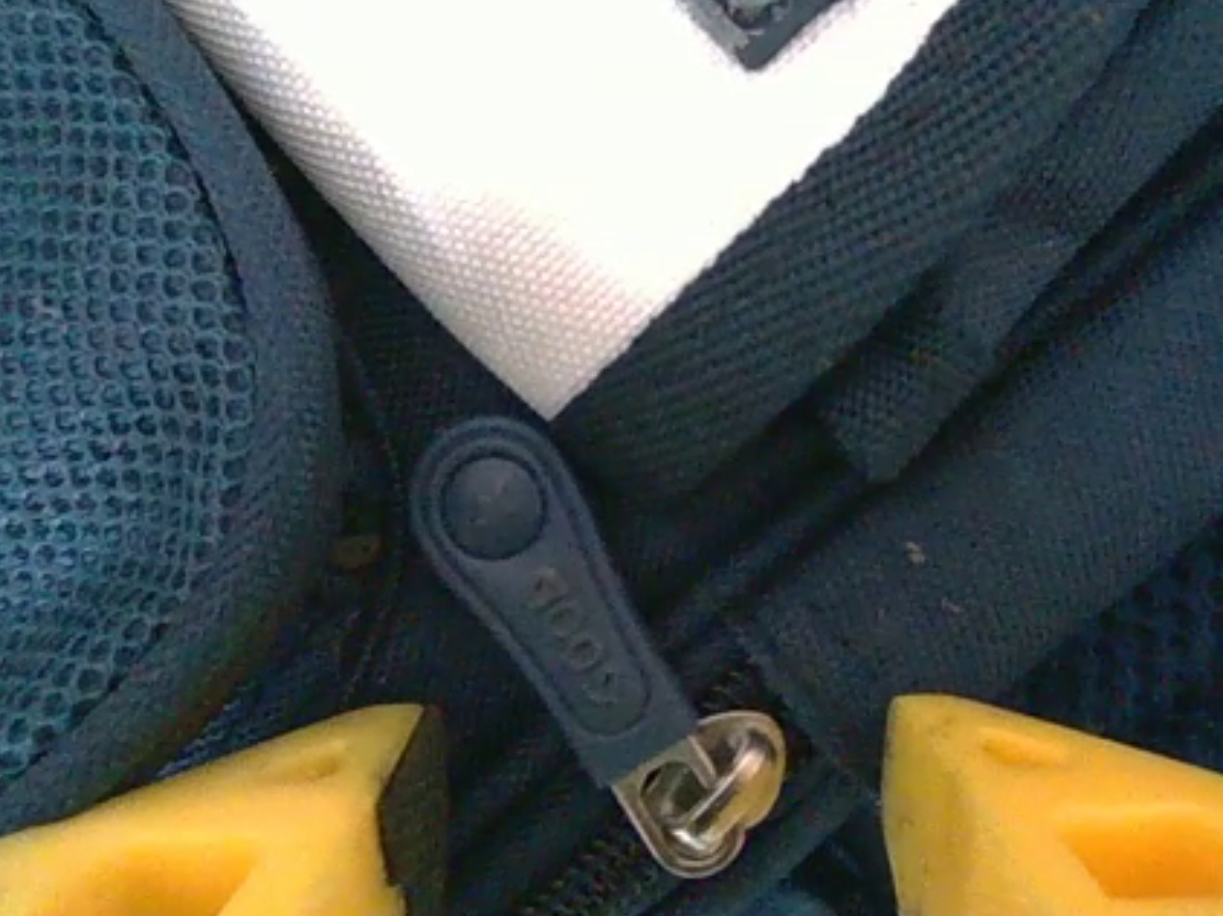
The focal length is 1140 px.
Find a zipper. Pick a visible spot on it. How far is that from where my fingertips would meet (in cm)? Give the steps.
Where the fingertips would meet: pixel (663, 752), depth: about 9.3 cm
Zipper: pixel (502, 517), depth: about 8.6 cm
Forward = object depth - fingertip depth = 8.6 - 9.3 = -0.7 cm
Right of the fingertips: about -1.2 cm
Down from the fingertips: about -2.1 cm
Distance = sqrt(forward^2 + right^2 + down^2) = sqrt((-0.7)^2 + (-1.2)^2 + (-2.1)^2) = 2.5 cm
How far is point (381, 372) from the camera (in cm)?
9.4
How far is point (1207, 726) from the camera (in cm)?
9.6
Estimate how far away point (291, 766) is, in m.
0.079
